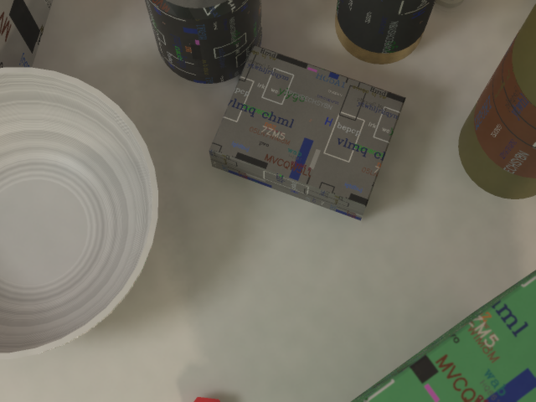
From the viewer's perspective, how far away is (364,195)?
46.2cm

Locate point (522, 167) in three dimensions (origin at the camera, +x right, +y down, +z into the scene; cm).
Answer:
(12.8, -1.7, 44.2)

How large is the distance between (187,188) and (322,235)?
0.080 meters

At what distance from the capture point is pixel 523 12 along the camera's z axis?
0.523m

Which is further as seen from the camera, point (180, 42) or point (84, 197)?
point (84, 197)

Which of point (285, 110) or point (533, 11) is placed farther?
point (285, 110)

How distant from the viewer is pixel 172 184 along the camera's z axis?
0.494 m

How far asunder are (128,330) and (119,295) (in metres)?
0.056

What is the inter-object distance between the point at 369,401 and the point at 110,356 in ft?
0.780

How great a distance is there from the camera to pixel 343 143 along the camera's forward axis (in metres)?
0.470

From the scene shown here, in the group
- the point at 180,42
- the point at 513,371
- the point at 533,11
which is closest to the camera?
the point at 513,371

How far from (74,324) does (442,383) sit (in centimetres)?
23.6

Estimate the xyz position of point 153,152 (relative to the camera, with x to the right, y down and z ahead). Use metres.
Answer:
(-0.065, -0.027, 0.500)

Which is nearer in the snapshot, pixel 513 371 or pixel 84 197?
pixel 513 371

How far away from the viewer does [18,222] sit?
484 millimetres

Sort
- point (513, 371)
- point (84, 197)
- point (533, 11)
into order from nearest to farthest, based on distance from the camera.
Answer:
point (513, 371) < point (533, 11) < point (84, 197)

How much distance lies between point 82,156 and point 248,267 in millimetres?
110

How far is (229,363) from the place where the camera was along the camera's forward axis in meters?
0.467

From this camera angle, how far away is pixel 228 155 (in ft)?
1.537

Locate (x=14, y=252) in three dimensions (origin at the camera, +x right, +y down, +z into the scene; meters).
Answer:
(-0.138, 0.028, 0.480)

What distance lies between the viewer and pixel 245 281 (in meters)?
0.479

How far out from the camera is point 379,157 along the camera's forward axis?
468 mm

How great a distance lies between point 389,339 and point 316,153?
0.107m
